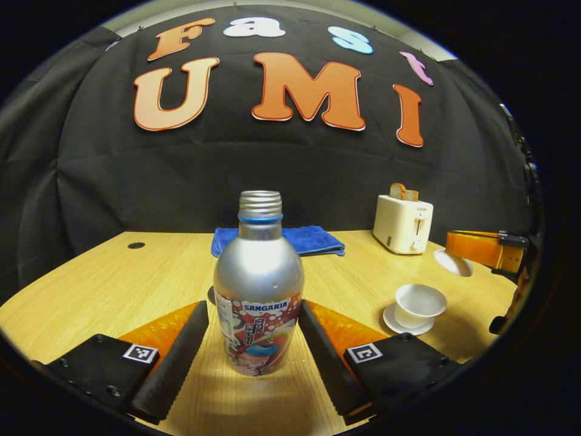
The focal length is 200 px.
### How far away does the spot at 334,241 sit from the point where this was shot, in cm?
It's about 51.6 centimeters away.

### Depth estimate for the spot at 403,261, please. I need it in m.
About 0.442 meters.

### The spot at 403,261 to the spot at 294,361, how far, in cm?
My estimate is 41.5 centimeters.

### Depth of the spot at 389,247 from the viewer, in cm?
The depth is 52.9 centimeters.

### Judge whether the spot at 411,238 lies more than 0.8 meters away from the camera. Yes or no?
no

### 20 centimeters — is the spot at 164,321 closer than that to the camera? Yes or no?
yes

